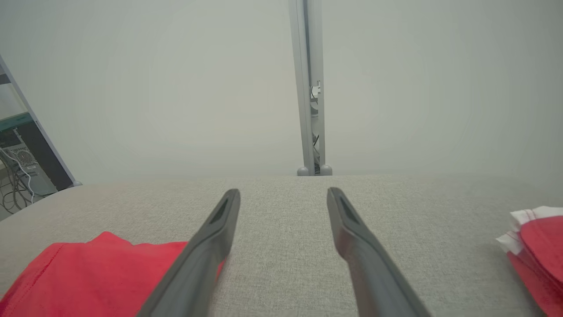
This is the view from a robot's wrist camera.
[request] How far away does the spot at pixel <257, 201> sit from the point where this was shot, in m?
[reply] Close to 0.355 meters.
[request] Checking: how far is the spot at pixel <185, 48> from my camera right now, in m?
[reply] I'd estimate 0.612 meters.
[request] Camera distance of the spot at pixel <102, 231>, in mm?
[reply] It's 335 millimeters away.
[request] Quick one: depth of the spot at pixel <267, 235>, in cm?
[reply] Depth: 27.9 centimeters.
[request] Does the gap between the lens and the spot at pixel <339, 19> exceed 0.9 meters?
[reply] Nope.
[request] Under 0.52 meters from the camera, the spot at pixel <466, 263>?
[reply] Yep.
